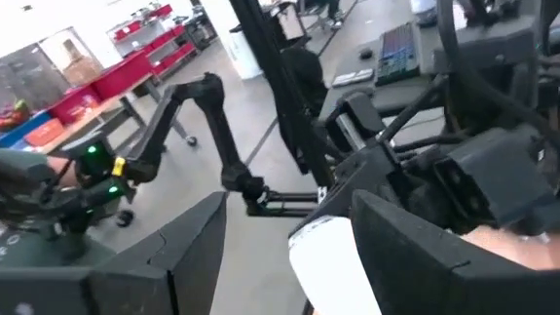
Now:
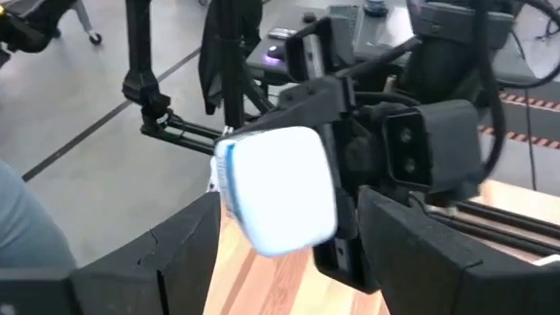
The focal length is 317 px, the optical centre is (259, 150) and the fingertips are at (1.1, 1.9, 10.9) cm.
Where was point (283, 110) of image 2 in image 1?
[342, 185]
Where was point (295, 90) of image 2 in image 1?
[344, 165]
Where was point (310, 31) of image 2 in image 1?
[339, 112]
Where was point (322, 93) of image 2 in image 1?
[364, 164]
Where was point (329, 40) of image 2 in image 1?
[355, 116]
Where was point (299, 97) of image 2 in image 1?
[349, 170]
